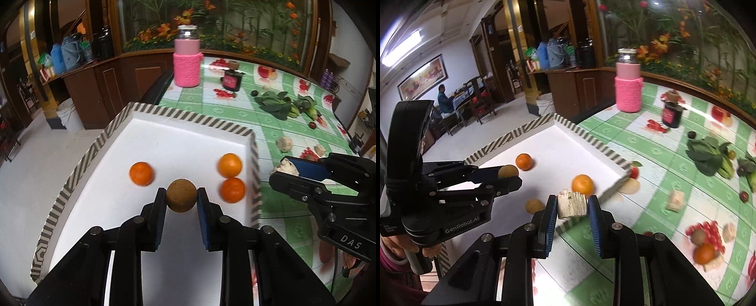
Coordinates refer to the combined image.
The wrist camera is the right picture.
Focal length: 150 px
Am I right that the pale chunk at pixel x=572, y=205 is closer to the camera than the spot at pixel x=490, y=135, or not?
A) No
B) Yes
B
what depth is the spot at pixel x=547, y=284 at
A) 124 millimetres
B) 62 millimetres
A
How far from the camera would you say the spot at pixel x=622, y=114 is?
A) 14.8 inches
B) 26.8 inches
A
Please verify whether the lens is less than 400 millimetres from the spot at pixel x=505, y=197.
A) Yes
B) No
A
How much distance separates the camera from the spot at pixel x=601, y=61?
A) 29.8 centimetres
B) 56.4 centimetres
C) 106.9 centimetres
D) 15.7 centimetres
C
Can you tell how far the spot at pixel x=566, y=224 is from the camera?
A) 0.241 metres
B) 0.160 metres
B
